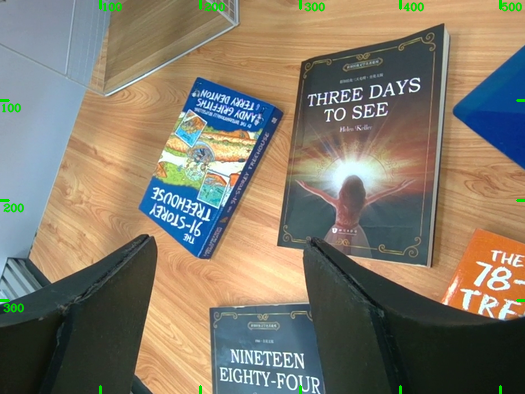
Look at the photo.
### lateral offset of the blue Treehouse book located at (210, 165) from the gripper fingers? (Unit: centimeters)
2.1 to the left

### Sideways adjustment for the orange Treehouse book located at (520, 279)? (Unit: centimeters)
20.0 to the right

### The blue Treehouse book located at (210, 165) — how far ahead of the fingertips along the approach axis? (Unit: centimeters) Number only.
23.5

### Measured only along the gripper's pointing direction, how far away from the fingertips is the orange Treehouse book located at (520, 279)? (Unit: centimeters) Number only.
3.4

